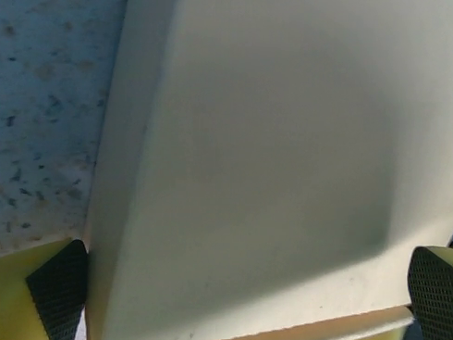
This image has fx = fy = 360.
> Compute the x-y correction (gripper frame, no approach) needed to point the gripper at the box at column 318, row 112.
Go 1.5 centimeters to the right and 4.0 centimeters up.
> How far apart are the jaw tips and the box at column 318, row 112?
The box at column 318, row 112 is 4.3 centimeters away.
